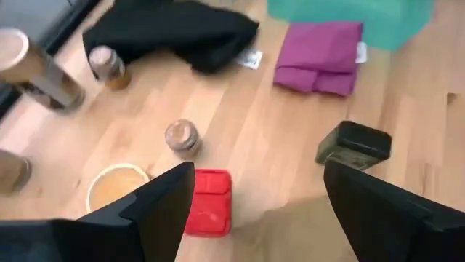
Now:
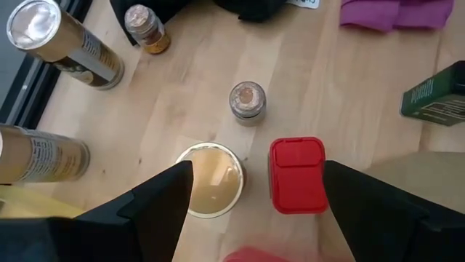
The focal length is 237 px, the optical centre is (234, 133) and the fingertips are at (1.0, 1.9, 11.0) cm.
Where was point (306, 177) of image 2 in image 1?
[213, 203]
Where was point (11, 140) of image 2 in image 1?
out of view
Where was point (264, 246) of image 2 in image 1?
out of view
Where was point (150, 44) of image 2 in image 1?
[111, 80]
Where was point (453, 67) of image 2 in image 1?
[339, 125]
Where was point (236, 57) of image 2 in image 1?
[184, 100]
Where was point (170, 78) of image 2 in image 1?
[123, 111]
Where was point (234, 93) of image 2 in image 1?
[170, 128]
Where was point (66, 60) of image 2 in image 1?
[27, 83]
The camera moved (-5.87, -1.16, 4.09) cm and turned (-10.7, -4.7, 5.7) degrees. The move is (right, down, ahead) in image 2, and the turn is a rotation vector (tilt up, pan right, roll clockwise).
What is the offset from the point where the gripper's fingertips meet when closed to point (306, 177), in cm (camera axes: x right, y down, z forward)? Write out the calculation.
In image 1: (213, 203)
Lens distortion: small
Without the rotation = (213, 203) rotated by (10.7, 4.7, -5.7) degrees = (238, 158)
Disparity in x = 238 - 306 = -68 px
Pixels from centre = 238 - 234 = 4 px
Depth = (focal length × move right - pixels from centre × move ahead) / disparity = (237 × (-5.87) - 4 × 4.09) / (-68) = (-1391.19 - 16.36) / (-68) = -1407.55 / (-68) = 20.7 cm
Right of the camera = (x - centre x) × depth / focal length = (306 - 234) × 20.7 / 237 = 6.3 cm
Down from the camera = (y - centre y) × depth / focal length = (177 - 133) × 20.7 / 237 = 3.8 cm
From the fingertips = (right, down, depth) - fingertips = (6.3, 3.8, 20.7) - (1.0, 1.9, 11.0) = (5.3, 1.9, 9.7) cm
Between the fingers? no
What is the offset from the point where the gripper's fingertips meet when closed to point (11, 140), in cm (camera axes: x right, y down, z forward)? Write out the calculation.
In image 1: out of view, so can't triangulate
Depth by eye ≈ 22.0 cm
Right of the camera ≈ -21.0 cm
Down from the camera ≈ 0.6 cm
From the fingertips = (right, down, depth) - fingertips = (-21.0, 0.6, 22.0) - (1.0, 1.9, 11.0) = (-22.0, -1.3, 11.0) cm
Between the fingers? no
